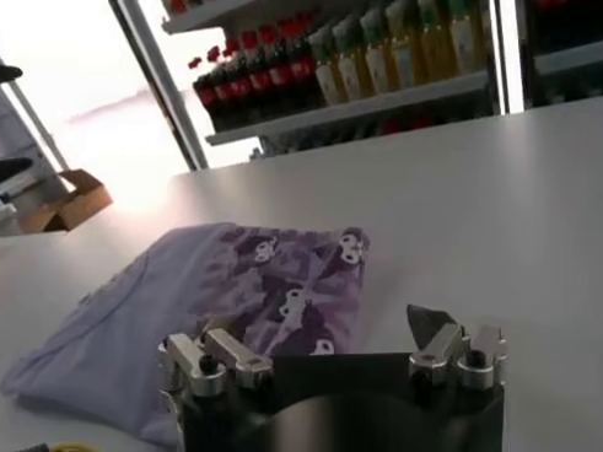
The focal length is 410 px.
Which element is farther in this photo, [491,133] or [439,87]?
[439,87]

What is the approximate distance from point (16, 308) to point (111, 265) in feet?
0.400

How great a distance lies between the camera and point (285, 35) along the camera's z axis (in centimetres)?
114.3

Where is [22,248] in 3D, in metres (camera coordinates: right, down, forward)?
(-0.492, 0.040, 0.736)

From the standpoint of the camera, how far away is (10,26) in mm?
2440

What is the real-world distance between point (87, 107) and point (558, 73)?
2490 millimetres

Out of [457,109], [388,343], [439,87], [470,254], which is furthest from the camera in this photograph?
[457,109]

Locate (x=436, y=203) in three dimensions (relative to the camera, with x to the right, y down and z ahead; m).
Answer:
(0.127, -0.021, 0.378)

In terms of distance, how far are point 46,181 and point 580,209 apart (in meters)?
3.487

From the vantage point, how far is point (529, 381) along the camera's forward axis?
20.1 cm

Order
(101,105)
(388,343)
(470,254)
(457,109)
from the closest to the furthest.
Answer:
(388,343)
(470,254)
(457,109)
(101,105)

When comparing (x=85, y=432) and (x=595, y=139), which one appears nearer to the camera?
(x=85, y=432)

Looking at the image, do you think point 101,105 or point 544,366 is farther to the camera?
point 101,105

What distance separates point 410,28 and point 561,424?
100.2 centimetres

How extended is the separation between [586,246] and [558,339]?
8.6 centimetres

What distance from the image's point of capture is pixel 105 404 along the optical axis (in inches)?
10.92

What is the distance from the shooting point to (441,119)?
116.3cm

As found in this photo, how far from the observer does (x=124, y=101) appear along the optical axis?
7.746ft

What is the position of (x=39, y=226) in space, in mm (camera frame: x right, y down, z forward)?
(-1647, 4, 2624)

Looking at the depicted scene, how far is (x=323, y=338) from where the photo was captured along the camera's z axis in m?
0.249

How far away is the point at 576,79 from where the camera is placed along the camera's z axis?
102.3cm

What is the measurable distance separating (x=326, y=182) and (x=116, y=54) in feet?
7.048

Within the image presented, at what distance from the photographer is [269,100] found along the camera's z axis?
4.089 feet
